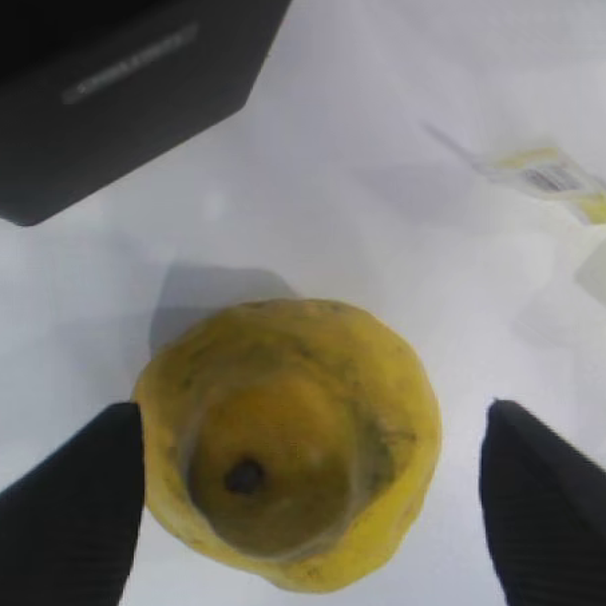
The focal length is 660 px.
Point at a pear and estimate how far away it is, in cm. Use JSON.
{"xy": [294, 444], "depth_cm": 10.8}
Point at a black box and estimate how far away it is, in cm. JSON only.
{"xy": [75, 84], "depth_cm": 9.7}
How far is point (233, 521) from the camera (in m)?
0.105
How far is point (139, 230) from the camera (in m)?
0.184
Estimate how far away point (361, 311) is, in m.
0.164
